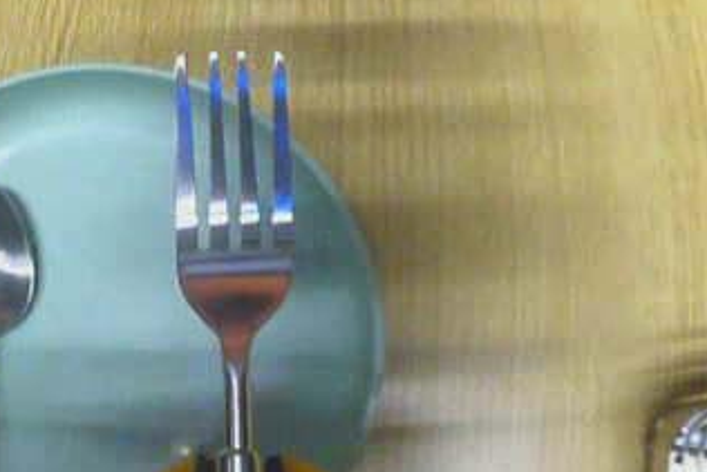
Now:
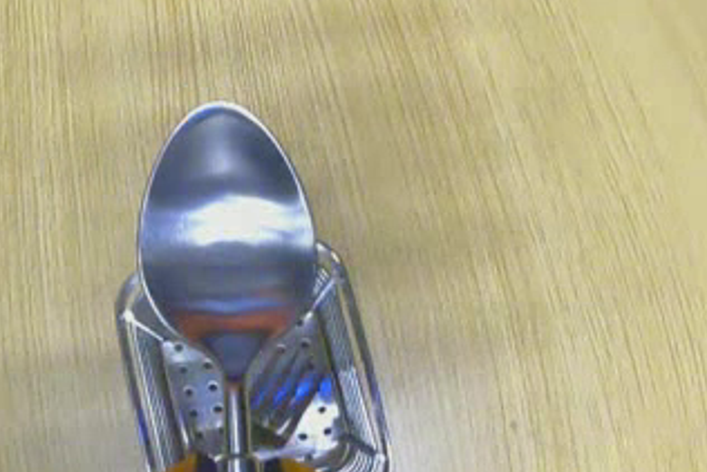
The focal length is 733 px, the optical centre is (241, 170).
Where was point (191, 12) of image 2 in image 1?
[690, 29]
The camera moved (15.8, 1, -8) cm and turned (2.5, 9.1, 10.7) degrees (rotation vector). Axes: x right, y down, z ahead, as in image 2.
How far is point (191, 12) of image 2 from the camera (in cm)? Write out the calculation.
Same point in image 1: (690, 29)
Lens distortion: too large to triangulate
Depth ≈ 37.2 cm
